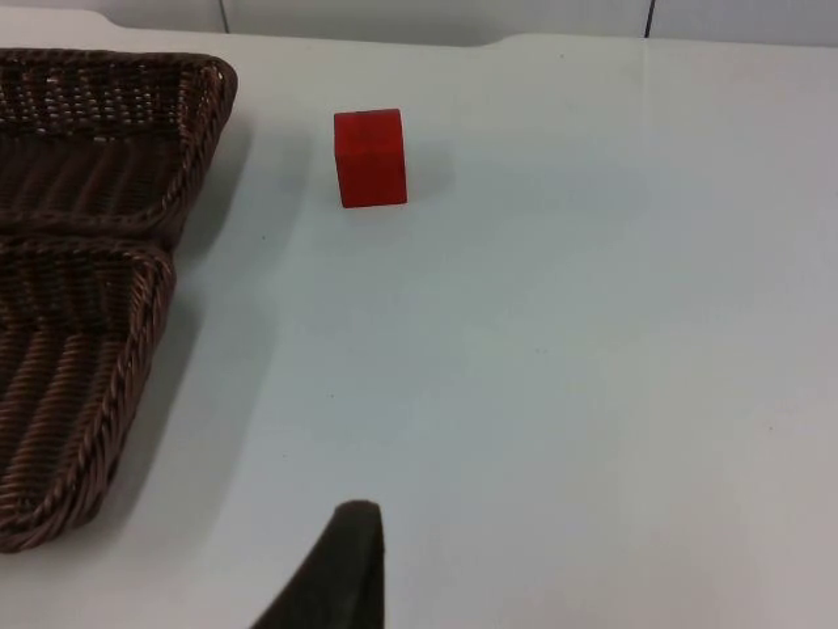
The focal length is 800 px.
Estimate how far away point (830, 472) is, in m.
0.430
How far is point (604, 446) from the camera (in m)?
0.446
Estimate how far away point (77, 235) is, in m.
0.481
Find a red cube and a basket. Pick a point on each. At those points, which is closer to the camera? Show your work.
Red cube: at (368, 136), depth ≈ 55.9 cm
Basket: at (83, 302), depth ≈ 48.8 cm
Depths: 48.8 < 55.9
Closer to the camera: basket
